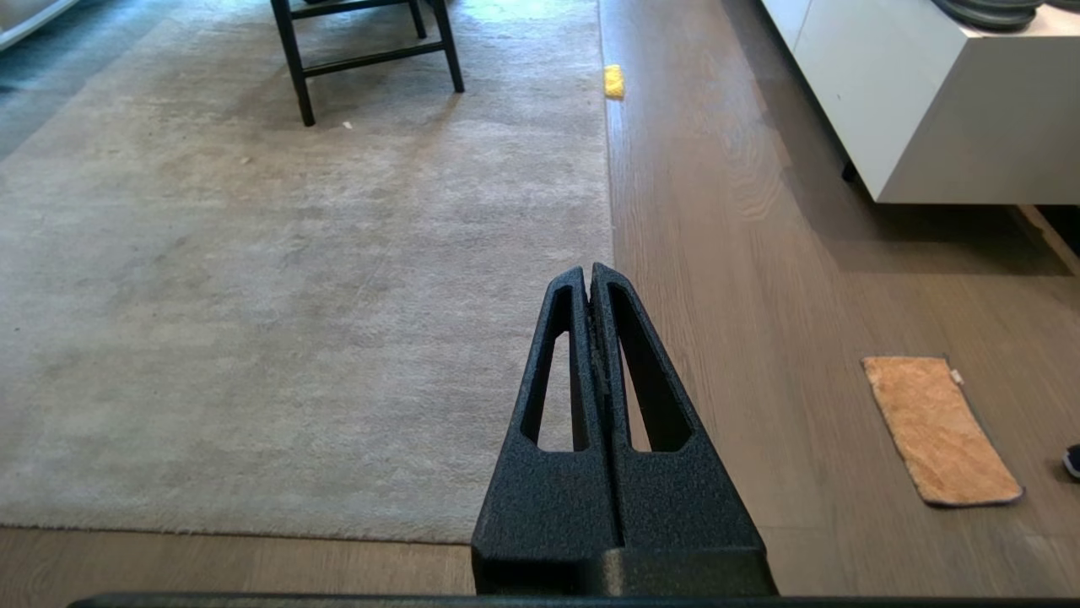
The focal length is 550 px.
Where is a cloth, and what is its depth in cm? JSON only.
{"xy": [939, 430], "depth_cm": 81.1}
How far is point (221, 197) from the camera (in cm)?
119.2
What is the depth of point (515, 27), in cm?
170.5
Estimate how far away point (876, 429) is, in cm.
81.8
